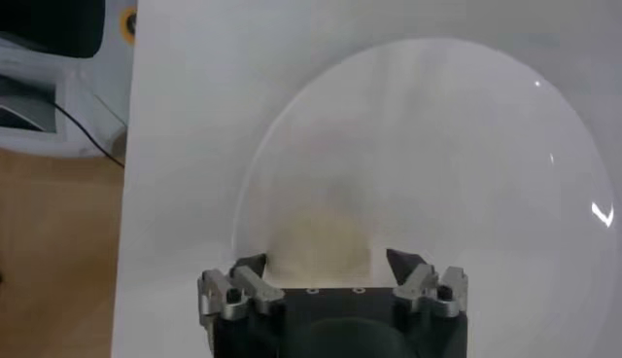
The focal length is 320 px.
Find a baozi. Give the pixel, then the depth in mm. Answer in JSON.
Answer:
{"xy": [323, 232], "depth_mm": 247}

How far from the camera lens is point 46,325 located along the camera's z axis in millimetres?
922

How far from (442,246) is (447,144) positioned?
8.3 cm

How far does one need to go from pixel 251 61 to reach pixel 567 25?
27.4 centimetres

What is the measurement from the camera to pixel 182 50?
232mm

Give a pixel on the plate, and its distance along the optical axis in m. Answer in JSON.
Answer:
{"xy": [437, 147], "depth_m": 0.257}

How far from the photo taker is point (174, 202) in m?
0.23

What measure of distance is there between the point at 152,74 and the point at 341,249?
0.626 ft

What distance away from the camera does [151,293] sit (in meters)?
0.23

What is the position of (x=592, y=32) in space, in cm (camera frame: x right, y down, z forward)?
(24.6, -13.4, 28.0)

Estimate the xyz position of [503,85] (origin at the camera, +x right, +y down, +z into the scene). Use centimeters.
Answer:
(15.2, -8.0, 25.4)

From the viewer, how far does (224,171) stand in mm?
239

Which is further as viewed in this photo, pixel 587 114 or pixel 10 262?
pixel 10 262

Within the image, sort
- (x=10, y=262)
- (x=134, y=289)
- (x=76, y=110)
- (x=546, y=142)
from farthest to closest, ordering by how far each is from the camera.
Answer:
1. (x=10, y=262)
2. (x=76, y=110)
3. (x=546, y=142)
4. (x=134, y=289)

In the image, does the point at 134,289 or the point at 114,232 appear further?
the point at 114,232

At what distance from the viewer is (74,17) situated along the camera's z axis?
0.67 meters

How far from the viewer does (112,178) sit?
0.93 m

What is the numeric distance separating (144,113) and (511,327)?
0.34 meters

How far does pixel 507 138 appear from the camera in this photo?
26.3cm
